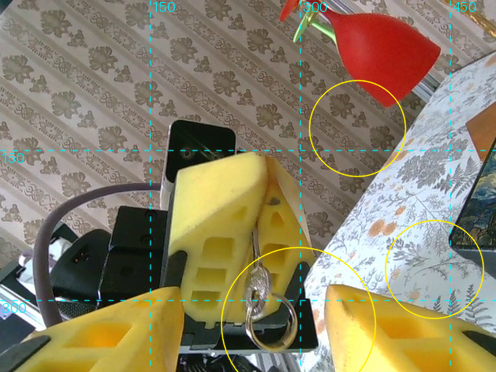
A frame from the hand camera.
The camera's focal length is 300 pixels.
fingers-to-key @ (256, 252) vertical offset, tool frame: Up by 11 millimeters.
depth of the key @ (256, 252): 97 millimeters.
